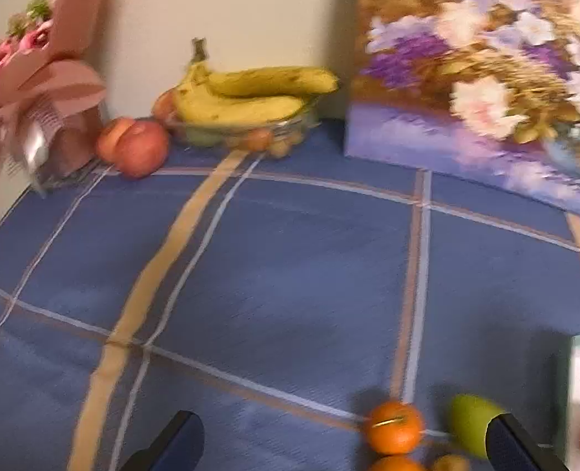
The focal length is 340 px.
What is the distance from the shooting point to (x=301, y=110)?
380 mm

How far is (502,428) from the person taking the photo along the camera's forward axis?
0.240 ft

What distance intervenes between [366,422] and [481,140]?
1.038 feet

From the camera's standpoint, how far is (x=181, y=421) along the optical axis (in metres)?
0.088

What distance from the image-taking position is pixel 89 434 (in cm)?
19.5

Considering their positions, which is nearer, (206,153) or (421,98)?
(421,98)

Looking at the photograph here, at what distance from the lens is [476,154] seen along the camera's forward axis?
33.8 cm

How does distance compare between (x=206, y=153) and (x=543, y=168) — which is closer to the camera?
(x=543, y=168)

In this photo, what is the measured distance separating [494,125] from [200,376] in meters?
0.375

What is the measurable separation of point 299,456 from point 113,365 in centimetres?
16.4

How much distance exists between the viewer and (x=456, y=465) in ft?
0.489

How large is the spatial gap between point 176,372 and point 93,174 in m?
0.363

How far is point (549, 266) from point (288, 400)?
27.5cm

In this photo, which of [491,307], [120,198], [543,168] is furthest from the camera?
[120,198]

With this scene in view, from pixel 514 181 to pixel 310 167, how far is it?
0.239 metres

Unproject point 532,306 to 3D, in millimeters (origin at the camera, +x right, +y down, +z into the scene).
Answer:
(207, 52, 234)

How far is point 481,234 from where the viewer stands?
294 millimetres

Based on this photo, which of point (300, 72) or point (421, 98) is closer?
point (421, 98)

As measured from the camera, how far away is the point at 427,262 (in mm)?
274

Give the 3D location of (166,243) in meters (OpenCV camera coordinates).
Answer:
(-0.121, 0.003, 0.318)

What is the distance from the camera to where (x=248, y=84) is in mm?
386

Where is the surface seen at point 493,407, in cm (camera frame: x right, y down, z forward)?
(12.5, 10.2, 16.2)

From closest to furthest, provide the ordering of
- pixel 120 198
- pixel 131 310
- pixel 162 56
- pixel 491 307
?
1. pixel 491 307
2. pixel 131 310
3. pixel 120 198
4. pixel 162 56
